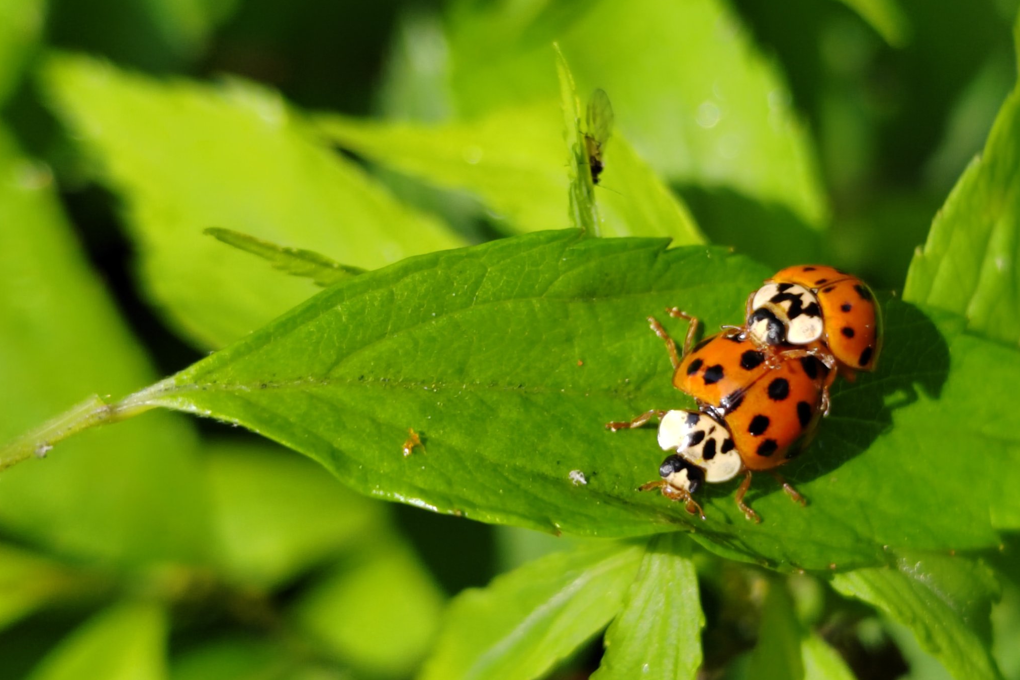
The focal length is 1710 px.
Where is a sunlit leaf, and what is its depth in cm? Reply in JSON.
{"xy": [245, 197], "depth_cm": 7.0}
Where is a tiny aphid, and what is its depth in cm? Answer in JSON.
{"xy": [597, 131], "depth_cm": 5.9}
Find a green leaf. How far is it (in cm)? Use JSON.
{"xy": [610, 364], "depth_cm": 5.4}
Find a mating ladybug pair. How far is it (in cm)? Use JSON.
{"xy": [761, 382], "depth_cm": 5.8}
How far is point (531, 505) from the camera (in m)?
0.050
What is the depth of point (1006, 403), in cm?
5.7
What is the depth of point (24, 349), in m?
0.078
